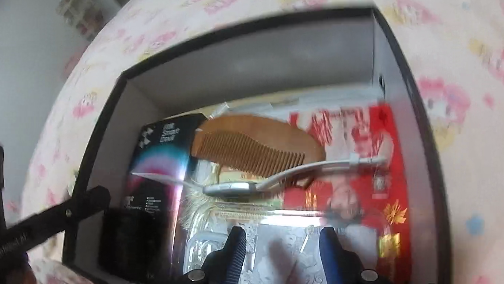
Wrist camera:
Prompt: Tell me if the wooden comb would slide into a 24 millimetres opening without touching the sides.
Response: no

